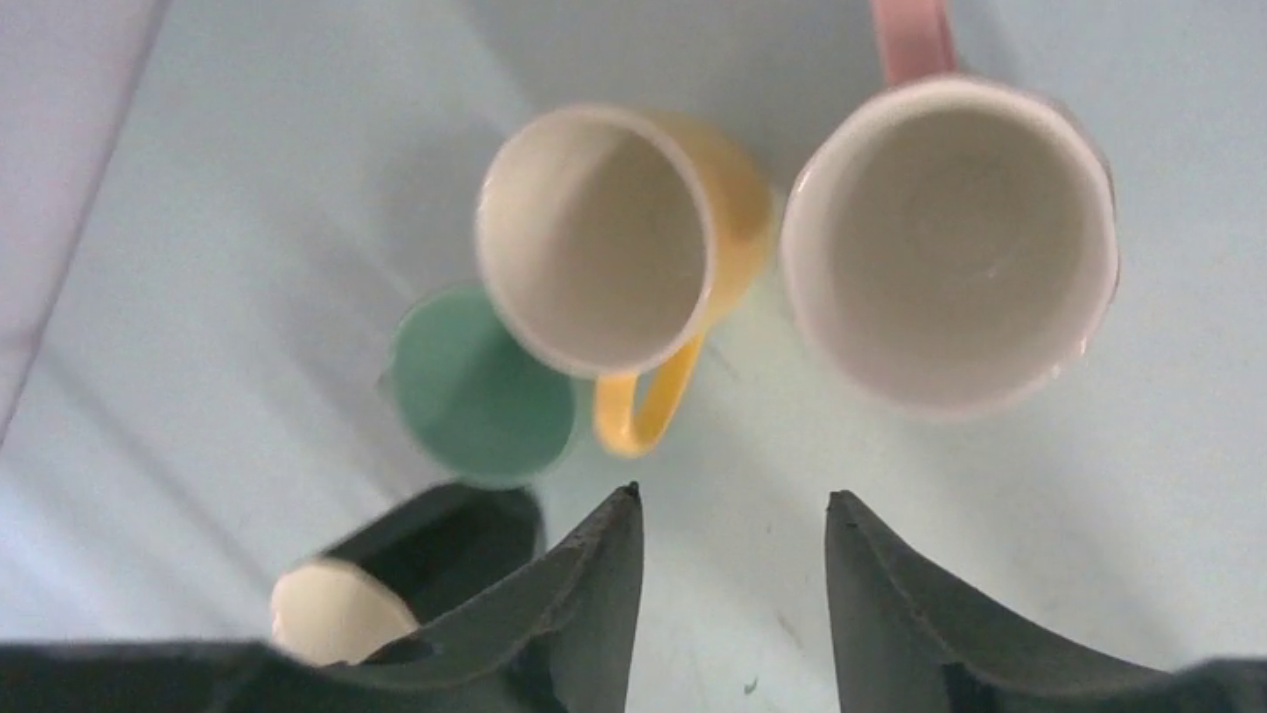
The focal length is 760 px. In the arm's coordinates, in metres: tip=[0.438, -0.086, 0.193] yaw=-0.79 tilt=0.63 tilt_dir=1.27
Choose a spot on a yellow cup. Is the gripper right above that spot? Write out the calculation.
Yellow cup: pixel (623, 206)
Where the gripper would land: (882, 315)
Gap right in the image ≈ -0.086 m
Gap up in the image ≈ 0.045 m
Image right, in the arm's axes = (cos(yaw), sin(yaw)) = (cos(-0.79), sin(-0.79)) = (0.704, -0.710)
Image up, in the arm's axes = (-sin(yaw), cos(yaw)) = (0.710, 0.704)
Move = gap right × image right + gap up × image up = -0.086 × (0.704, -0.710) + 0.045 × (0.710, 0.704) = (-0.029, 0.093) m
Target = tip + move = (0.438, -0.086) + (-0.029, 0.093) = (0.409, 0.007) m
Distance to move = √((-0.029)² + 0.093²) = 0.097 m
Lined up (within 0.02 m)? 0.097 ≥ 0.02, so no
